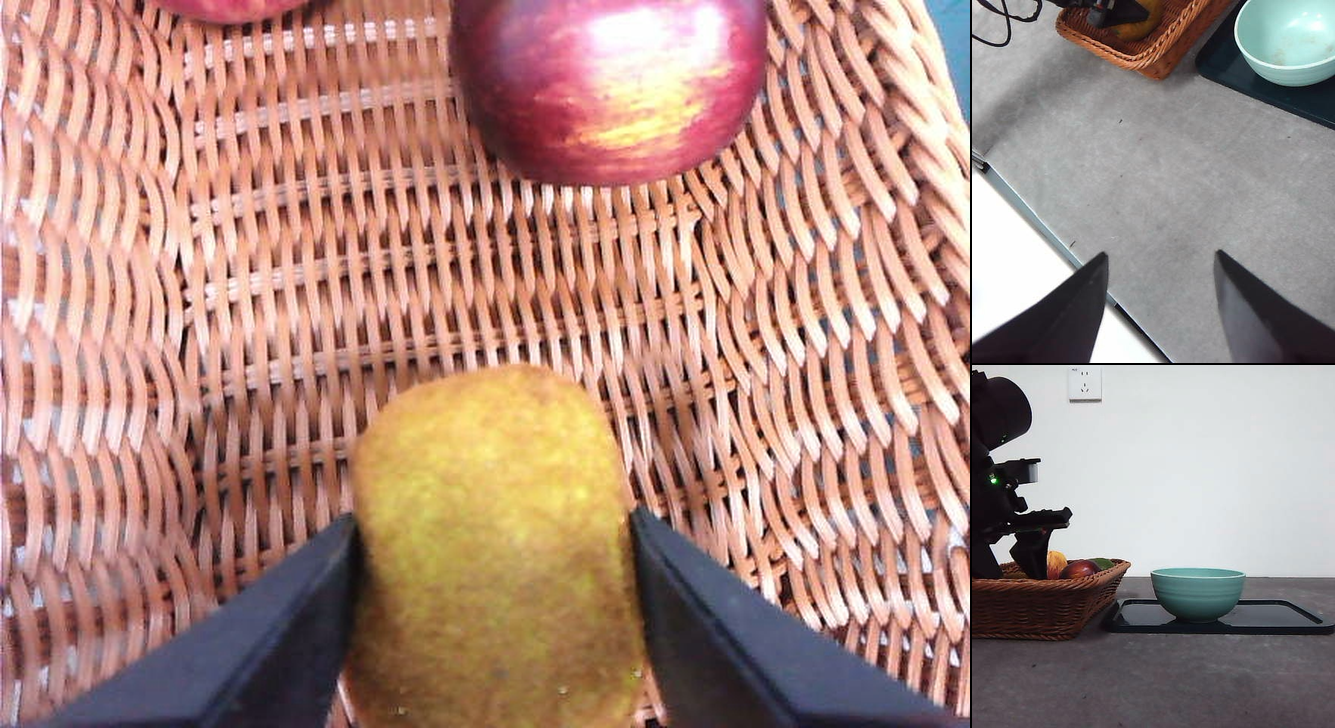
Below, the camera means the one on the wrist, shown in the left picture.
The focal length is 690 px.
Question: Give me the depth of the golden oval fruit at (488,546). In inches, please.
Answer: 4.2

Question: Give me the depth of the spot at (169,369). In inches, please.
Answer: 6.1

Question: Give me the depth of the spot at (11,565). In inches, please.
Answer: 4.4

Question: Give me the depth of the spot at (879,598). In inches, please.
Answer: 5.7

